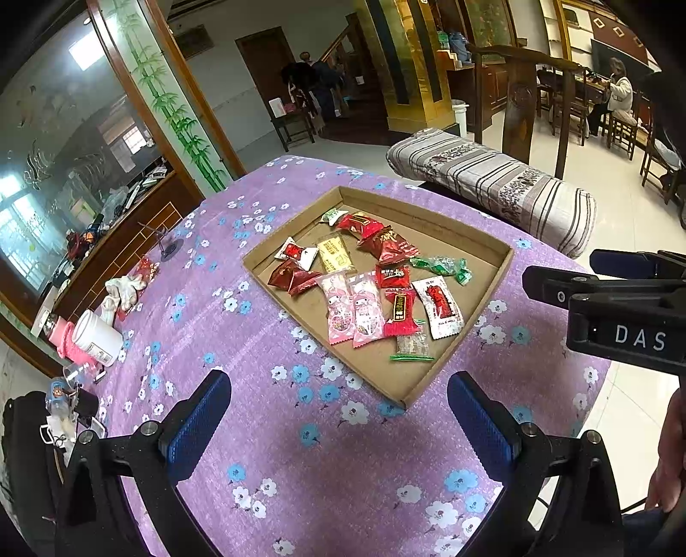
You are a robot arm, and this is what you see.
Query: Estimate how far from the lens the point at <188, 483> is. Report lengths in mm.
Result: Estimated at 218 millimetres.
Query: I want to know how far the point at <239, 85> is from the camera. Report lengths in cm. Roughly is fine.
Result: About 310 centimetres.
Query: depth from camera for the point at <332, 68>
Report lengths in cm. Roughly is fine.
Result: Looks like 221 centimetres.
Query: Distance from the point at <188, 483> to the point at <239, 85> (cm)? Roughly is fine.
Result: About 494 centimetres, straight-line.
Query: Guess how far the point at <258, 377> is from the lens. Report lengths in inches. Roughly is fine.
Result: Depth: 11 inches.
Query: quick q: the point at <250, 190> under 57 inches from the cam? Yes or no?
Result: Yes
